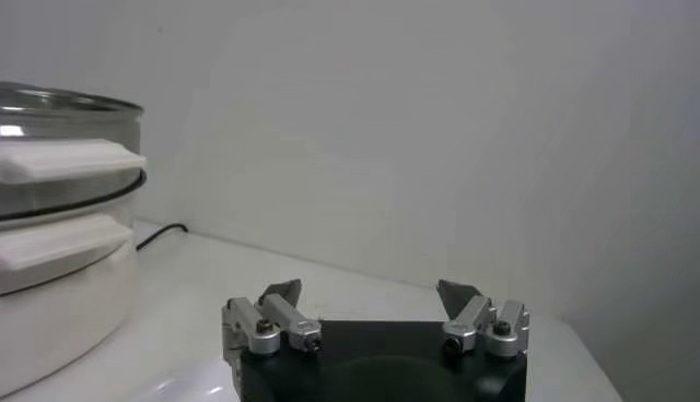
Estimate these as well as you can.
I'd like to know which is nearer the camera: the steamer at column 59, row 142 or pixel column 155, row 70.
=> I'd say the steamer at column 59, row 142.
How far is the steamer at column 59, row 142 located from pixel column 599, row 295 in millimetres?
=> Around 613 mm, point to point.
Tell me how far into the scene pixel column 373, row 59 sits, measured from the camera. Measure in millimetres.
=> 491 mm or so.
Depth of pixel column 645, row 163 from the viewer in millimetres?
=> I'd estimate 440 mm.
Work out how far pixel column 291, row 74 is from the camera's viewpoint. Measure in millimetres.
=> The camera is 527 mm from pixel column 291, row 74.
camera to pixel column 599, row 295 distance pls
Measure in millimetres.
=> 489 mm, roughly.
